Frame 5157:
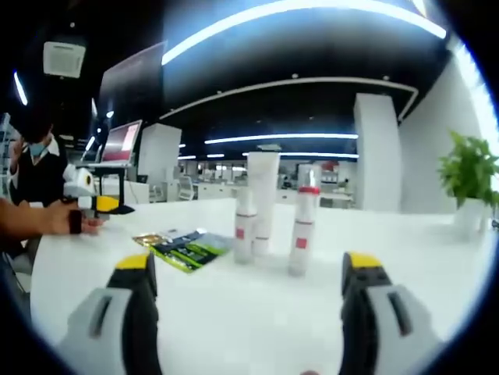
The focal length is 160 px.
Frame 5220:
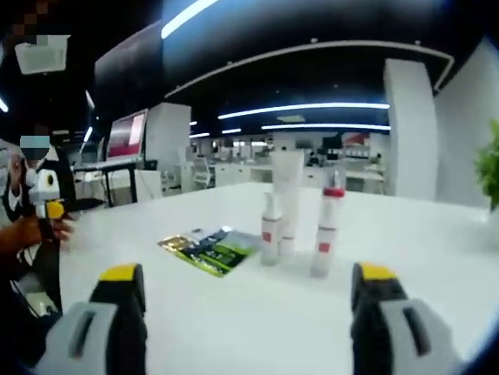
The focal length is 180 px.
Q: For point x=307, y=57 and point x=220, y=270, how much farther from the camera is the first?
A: The depth gap between point x=220, y=270 and the farther point x=307, y=57 is 2.18 m.
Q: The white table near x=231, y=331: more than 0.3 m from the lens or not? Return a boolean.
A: false
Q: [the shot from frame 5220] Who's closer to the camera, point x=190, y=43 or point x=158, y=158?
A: Of the two, point x=190, y=43 and point x=158, y=158, the one nearest the camera is point x=190, y=43.
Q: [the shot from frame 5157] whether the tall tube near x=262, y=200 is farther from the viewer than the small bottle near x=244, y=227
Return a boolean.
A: true
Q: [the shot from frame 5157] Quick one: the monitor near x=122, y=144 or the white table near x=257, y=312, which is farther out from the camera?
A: Out of the white table near x=257, y=312 and the monitor near x=122, y=144, the one further from the camera is the monitor.
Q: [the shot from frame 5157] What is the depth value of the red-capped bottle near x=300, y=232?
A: The red-capped bottle near x=300, y=232 has a depth from the camera of 0.20 m.
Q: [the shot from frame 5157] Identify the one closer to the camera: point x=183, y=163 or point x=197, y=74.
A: Checking point x=183, y=163 against point x=197, y=74, the one with less depth is point x=197, y=74.
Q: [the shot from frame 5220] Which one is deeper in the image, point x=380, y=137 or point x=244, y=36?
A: Of point x=244, y=36 and point x=380, y=137, the one with the larger depth is point x=380, y=137.
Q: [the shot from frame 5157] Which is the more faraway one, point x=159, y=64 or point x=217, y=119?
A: As for point x=159, y=64 and point x=217, y=119, the farther away is point x=217, y=119.
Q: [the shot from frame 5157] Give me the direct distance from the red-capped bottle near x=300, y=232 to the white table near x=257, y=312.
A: Between the red-capped bottle near x=300, y=232 and the white table near x=257, y=312, the distance is 0.12 m.
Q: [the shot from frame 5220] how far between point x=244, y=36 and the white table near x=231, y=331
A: The Euclidean distance from point x=244, y=36 to the white table near x=231, y=331 measures 3.03 m.
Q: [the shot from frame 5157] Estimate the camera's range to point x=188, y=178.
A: Measured from the camera, point x=188, y=178 is 3.51 m away.
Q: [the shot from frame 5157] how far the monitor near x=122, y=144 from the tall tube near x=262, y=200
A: As the crow flies, the monitor near x=122, y=144 to the tall tube near x=262, y=200 is 0.87 m.
